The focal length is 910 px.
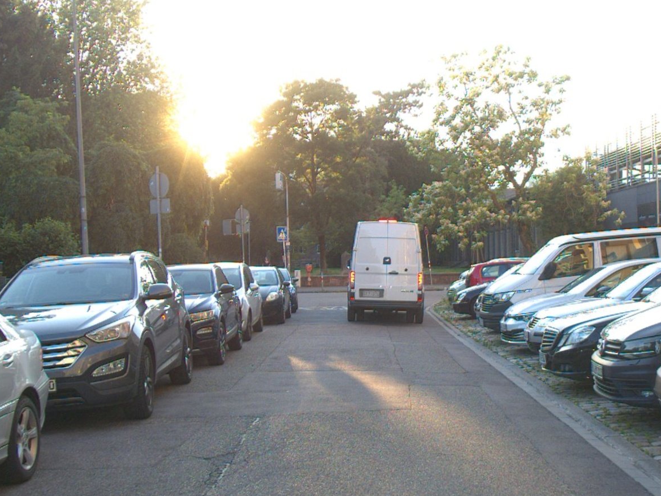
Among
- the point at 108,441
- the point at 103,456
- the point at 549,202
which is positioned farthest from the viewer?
the point at 549,202

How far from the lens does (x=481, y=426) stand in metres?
8.57

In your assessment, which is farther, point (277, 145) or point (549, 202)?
point (277, 145)

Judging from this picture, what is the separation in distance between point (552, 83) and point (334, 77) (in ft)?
83.9

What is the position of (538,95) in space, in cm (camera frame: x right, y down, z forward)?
(1164, -812, 5050)

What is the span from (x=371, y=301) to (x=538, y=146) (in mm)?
26739

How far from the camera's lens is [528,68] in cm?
4980

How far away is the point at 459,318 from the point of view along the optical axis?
25509mm

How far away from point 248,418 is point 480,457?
9.42 feet

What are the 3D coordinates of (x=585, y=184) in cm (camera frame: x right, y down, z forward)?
(1724, -412, 6079)

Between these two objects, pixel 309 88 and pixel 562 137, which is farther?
pixel 309 88

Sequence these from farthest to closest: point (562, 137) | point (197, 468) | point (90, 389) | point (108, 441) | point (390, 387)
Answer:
point (562, 137), point (390, 387), point (90, 389), point (108, 441), point (197, 468)

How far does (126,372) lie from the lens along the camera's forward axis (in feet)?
29.5

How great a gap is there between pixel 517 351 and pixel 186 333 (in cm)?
637

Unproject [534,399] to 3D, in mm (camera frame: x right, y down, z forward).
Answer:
(2376, 1675, 10491)

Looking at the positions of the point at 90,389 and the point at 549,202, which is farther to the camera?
the point at 549,202

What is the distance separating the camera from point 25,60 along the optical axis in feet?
121

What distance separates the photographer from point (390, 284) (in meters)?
23.4

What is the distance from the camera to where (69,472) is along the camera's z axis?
23.2 ft

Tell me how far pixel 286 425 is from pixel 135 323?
189cm

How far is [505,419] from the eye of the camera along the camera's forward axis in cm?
894

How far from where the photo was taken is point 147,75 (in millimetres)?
51000

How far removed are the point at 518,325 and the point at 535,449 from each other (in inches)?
319
